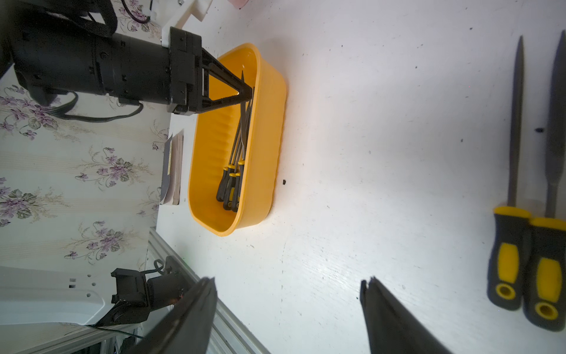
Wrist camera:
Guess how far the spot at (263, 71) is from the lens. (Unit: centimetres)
approx. 24.2 cm

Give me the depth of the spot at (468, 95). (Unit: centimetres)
approx. 15.6 cm

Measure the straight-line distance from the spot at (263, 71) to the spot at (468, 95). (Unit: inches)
approx. 7.9 in

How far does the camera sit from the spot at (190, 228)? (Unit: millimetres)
approx. 466 mm

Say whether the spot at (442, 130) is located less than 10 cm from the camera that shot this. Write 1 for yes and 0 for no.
0

